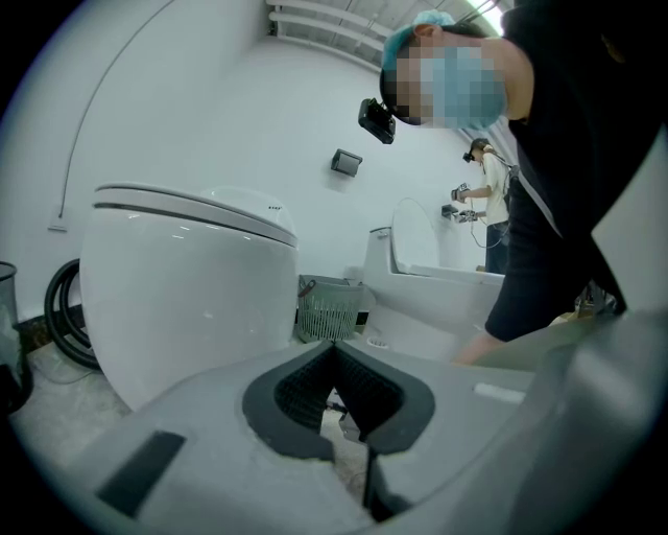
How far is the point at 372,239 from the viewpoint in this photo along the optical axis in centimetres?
82.0

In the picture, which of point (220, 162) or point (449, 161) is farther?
point (449, 161)

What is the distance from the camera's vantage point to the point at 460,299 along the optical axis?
15.44 inches

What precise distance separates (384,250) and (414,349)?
454 mm

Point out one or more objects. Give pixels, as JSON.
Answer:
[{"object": "toilet", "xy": [189, 293]}]

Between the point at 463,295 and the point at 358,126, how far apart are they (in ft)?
4.32

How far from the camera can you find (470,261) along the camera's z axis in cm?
159.7

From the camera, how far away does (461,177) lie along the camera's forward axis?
1.45 metres

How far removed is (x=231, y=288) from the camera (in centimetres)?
13.4

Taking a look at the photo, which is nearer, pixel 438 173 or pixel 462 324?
pixel 462 324

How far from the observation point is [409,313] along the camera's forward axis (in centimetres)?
59.4

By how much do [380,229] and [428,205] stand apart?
87.8 cm

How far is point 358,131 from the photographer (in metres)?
0.99

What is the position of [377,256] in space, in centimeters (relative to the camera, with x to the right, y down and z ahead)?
(21.5, -3.7, 76.2)

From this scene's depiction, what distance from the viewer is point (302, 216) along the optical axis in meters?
0.92

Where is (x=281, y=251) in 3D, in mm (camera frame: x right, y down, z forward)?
(-69, -17, 200)

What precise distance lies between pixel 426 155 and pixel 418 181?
373 mm

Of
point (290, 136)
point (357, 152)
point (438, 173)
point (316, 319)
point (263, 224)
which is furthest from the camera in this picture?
point (438, 173)
